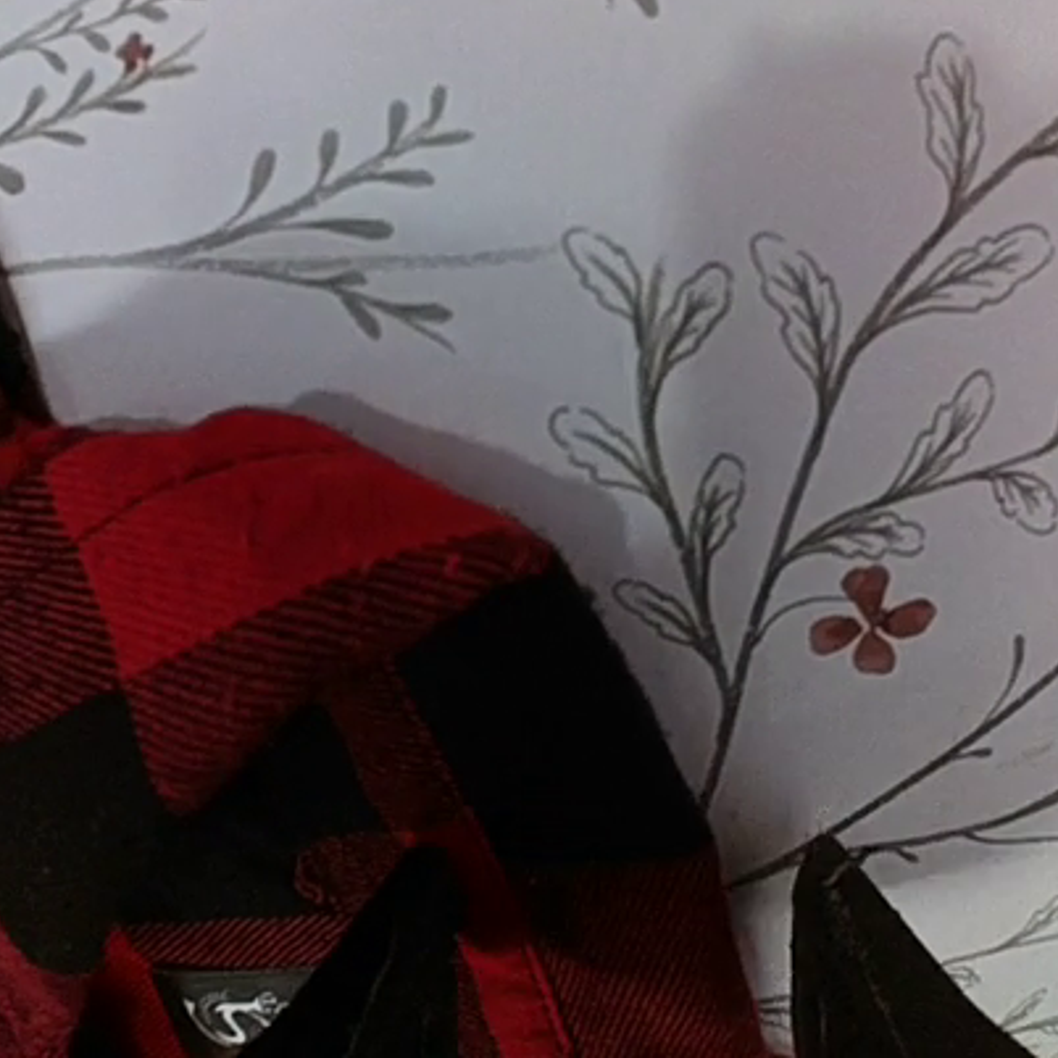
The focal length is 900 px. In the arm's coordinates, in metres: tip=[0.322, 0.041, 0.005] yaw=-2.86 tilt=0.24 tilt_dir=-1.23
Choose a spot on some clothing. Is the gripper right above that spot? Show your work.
Clothing: pixel (122, 704)
Going straight down, the gripper lands at: (621, 879)
Offset right in the picture ≈ -0.042 m
Offset up in the picture ≈ 0.034 m
Picture right, in the arm's axes = (cos(yaw), sin(yaw)) = (cos(-2.86), sin(-2.86)) = (-0.961, -0.278)
Picture up, in the arm's axes = (-sin(yaw), cos(yaw)) = (0.278, -0.961)
Move = offset right × picture right + offset up × picture up = -0.042 × (-0.961, -0.278) + 0.034 × (0.278, -0.961) = (0.050, -0.021) m
Target = tip + move = (0.322, 0.041) + (0.050, -0.021) = (0.372, 0.020) m
Distance to move = √(0.050² + (-0.021)²) = 0.054 m
Lined up (within 0.02 m)? 0.054 ≥ 0.02, so no
